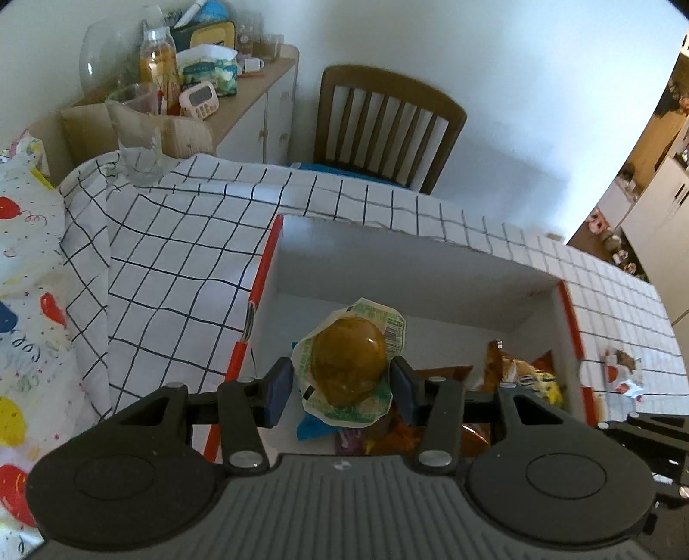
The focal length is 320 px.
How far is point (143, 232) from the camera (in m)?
0.340
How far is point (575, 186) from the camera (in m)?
0.981
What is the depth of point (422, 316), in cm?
32.6
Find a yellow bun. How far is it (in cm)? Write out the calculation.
Position in the image: (348, 354)
Edges: (317, 383), (383, 336)
Apparent size = √((383 − 317)² + (383 − 336)²) = 81 px
True size ≈ 3.5 cm
Distance from the camera = focal length × true size ÷ apparent size = 320 × 3.5 ÷ 81 = 13.8 cm
